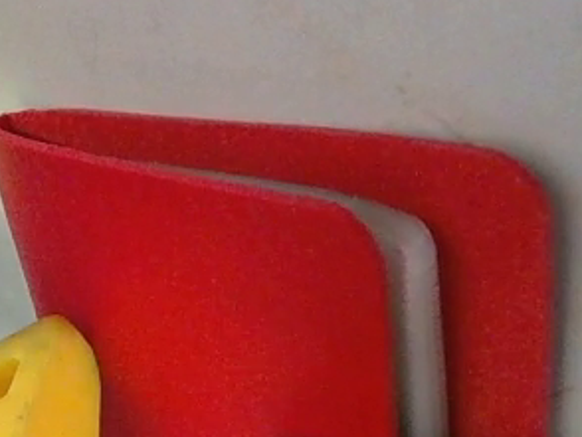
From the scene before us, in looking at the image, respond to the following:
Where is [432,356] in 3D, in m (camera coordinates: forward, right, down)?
(0.083, 0.015, 0.015)

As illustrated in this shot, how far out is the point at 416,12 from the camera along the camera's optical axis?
76mm

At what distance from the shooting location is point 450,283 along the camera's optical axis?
0.081 metres

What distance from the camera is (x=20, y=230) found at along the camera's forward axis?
4.66 inches

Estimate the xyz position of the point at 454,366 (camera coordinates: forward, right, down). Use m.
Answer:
(0.084, 0.017, 0.016)

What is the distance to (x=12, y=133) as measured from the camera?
0.389 ft

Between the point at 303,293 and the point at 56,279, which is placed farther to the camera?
the point at 56,279

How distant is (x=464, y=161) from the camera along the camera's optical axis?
75mm

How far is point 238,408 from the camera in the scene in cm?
10.0

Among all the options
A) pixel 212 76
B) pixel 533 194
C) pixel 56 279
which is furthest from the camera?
pixel 56 279

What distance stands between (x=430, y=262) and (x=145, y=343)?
47 mm

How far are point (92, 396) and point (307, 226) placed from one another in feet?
0.169

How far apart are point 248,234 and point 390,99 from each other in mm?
22

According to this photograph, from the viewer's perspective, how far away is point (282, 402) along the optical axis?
0.095 metres

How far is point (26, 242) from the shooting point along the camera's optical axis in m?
0.118

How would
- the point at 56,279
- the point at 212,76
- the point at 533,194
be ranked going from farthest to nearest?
1. the point at 56,279
2. the point at 212,76
3. the point at 533,194

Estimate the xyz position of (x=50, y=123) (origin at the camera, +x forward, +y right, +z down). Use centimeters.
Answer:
(11.4, -3.6, -1.4)

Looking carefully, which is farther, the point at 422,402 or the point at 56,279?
the point at 56,279

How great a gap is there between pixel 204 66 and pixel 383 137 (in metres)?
0.027

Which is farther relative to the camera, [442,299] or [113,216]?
[113,216]

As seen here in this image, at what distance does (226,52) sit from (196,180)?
16mm

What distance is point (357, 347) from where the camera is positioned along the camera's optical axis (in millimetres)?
84

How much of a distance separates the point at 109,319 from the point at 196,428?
20mm
